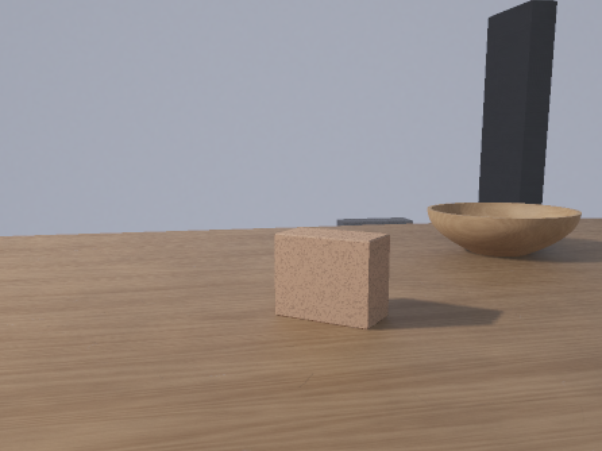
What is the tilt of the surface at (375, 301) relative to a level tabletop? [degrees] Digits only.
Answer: 90
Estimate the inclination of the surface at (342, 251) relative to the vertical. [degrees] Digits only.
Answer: 0
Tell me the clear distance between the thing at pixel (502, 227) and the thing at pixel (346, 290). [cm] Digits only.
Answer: 19.1
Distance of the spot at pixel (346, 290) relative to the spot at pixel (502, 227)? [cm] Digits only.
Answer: 23.0
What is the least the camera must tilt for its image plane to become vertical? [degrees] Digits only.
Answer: 8
